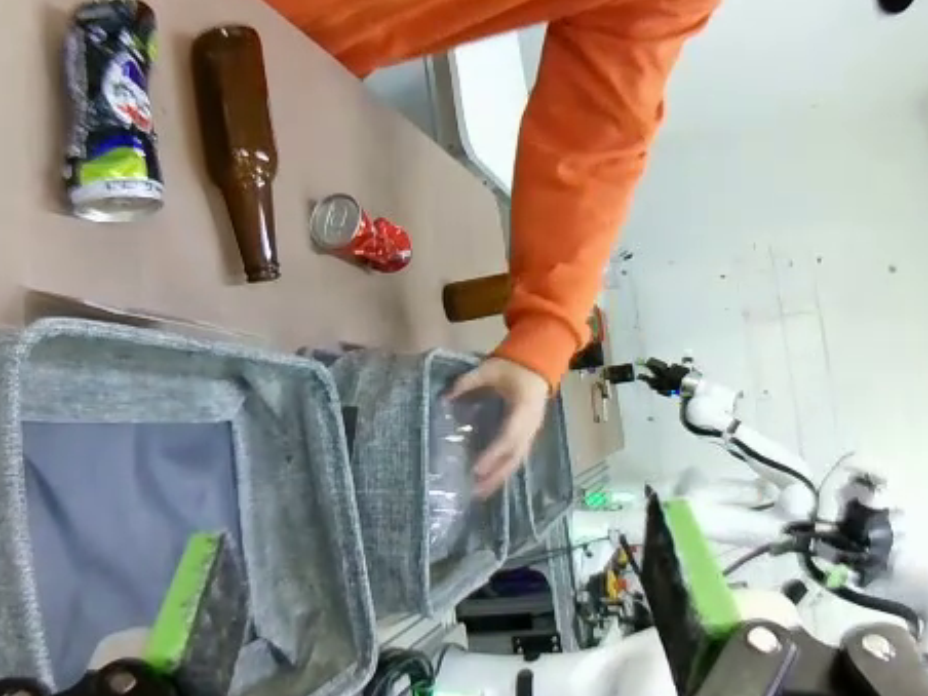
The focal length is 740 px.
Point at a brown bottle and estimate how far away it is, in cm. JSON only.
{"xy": [228, 66], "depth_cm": 51.0}
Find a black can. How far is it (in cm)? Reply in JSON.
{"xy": [113, 175], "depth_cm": 38.8}
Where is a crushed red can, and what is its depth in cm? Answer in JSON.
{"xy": [360, 237], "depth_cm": 67.4}
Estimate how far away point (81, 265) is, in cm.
40.4
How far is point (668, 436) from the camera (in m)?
3.507
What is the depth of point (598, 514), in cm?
221.1
